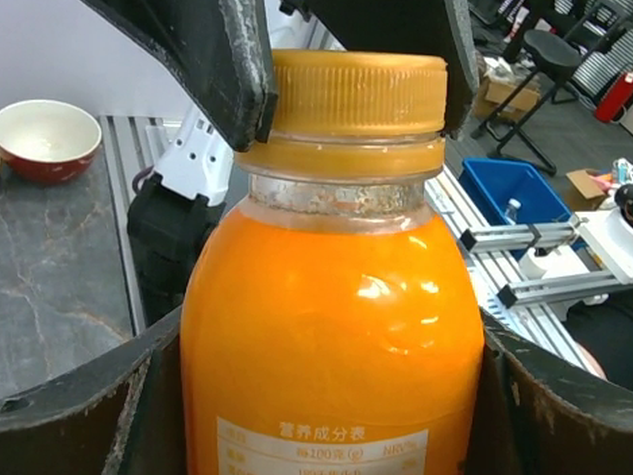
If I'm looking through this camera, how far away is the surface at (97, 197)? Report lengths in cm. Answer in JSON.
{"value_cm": 66.4}
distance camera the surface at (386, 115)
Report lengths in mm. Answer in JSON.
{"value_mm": 86}
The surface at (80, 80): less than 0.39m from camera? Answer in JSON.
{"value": false}
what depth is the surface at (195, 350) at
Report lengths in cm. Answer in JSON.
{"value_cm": 9.6}
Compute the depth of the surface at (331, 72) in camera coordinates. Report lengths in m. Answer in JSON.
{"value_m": 0.084}
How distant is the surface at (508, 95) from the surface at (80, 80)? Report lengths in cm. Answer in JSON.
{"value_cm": 278.5}
